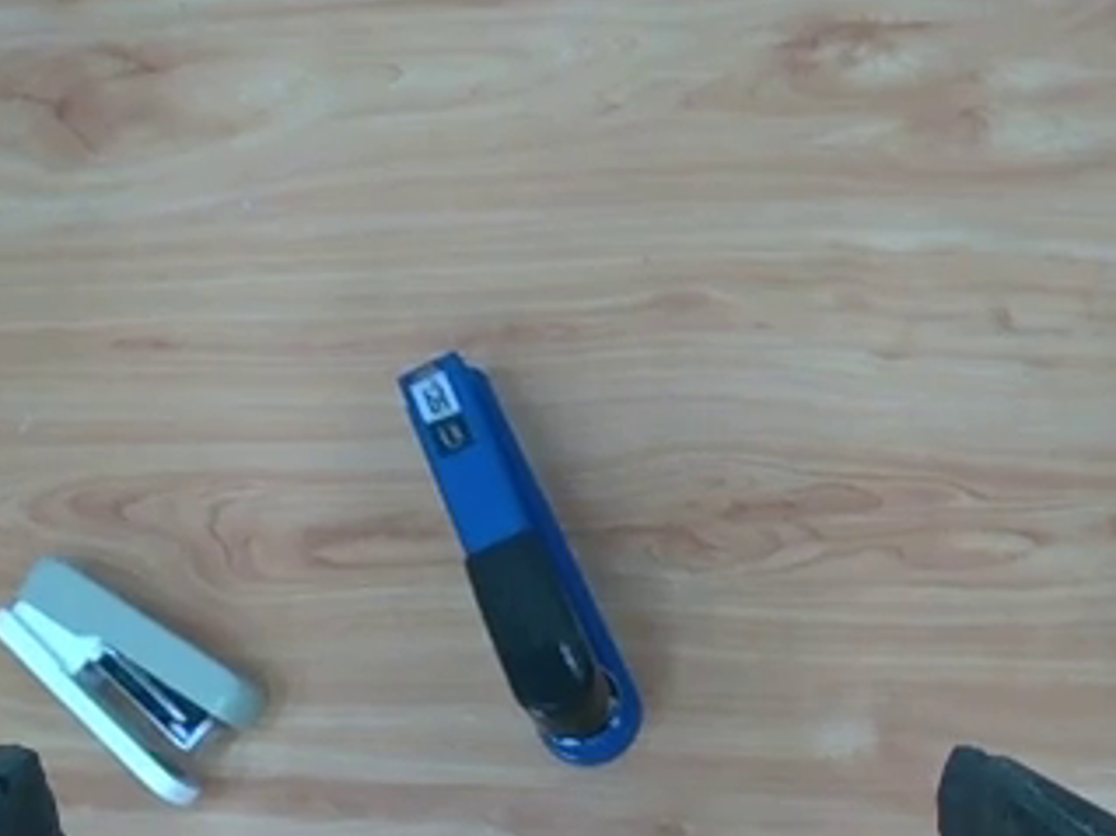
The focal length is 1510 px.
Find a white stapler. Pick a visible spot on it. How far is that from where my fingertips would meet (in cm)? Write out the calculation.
Where the fingertips would meet: at (435, 786), depth: about 14.9 cm
White stapler: at (124, 673), depth: about 54.9 cm
Ahead = object depth - fingertip depth = 54.9 - 14.9 = 40.0 cm
Right of the fingertips: about -13.0 cm
Down from the fingertips: about 0.7 cm
Distance = sqrt(ahead^2 + right^2 + down^2) = sqrt(40.0^2 + (-13.0)^2 + 0.7^2) = 42.1 cm
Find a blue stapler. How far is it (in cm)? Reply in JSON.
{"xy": [568, 673], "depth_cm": 47.2}
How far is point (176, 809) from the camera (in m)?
0.558
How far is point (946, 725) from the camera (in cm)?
50.1
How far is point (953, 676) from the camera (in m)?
0.504
